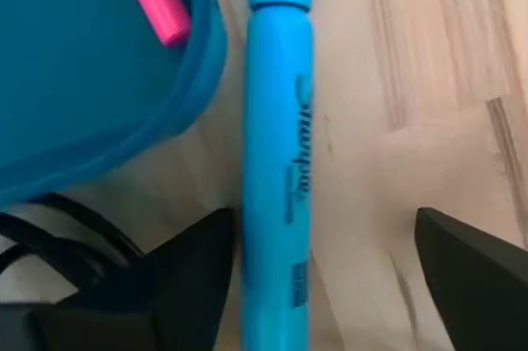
* **gripper line-up move for the light blue marker:** Left by 1.3 cm, then up by 2.1 cm.
